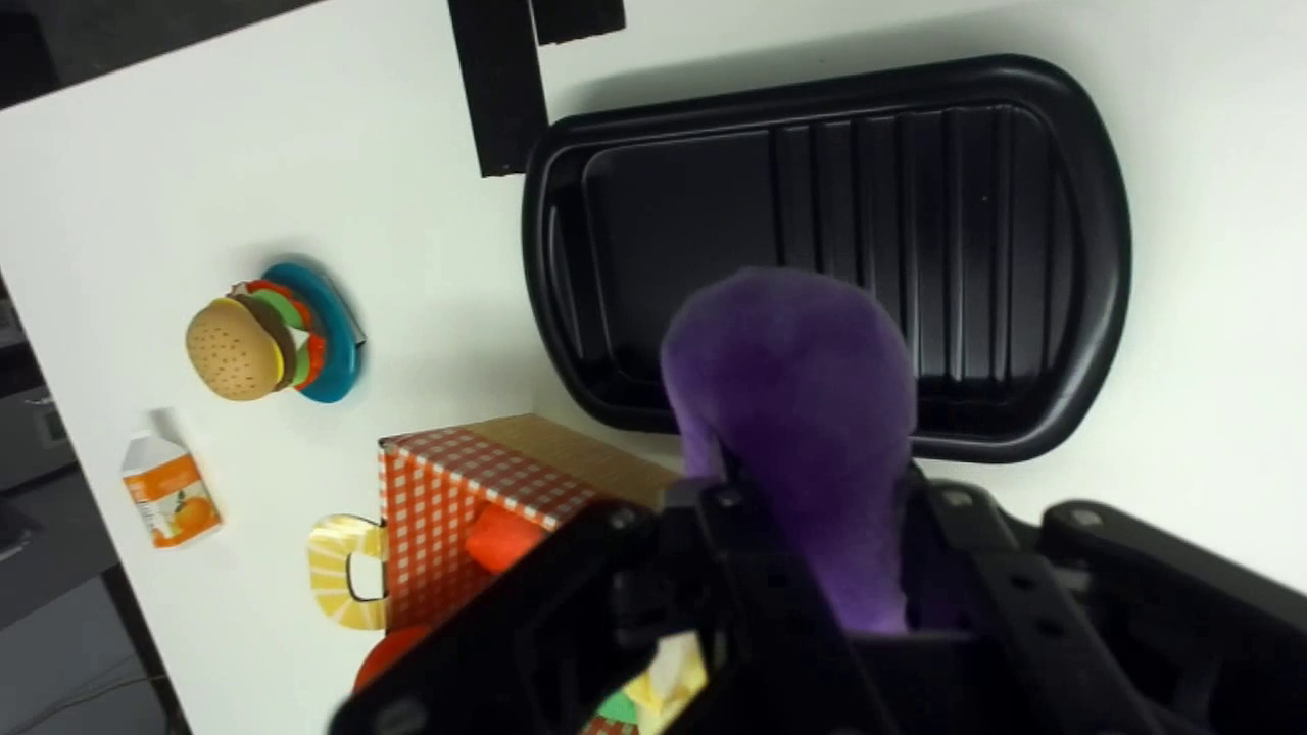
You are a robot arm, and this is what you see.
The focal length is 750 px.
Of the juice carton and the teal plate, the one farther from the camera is the juice carton.
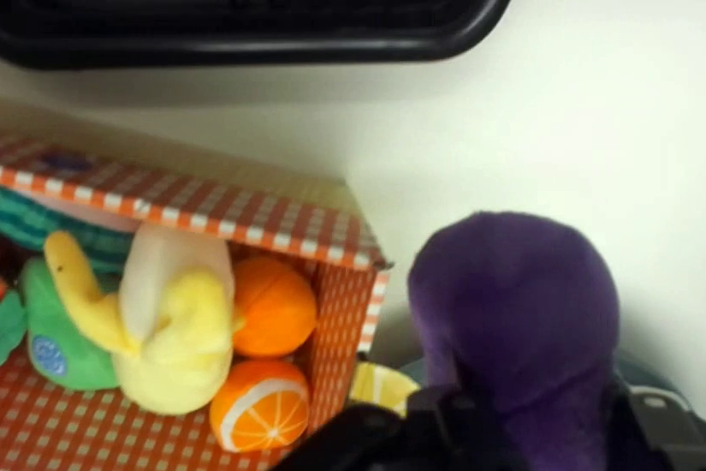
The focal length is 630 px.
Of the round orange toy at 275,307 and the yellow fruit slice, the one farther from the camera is the round orange toy.
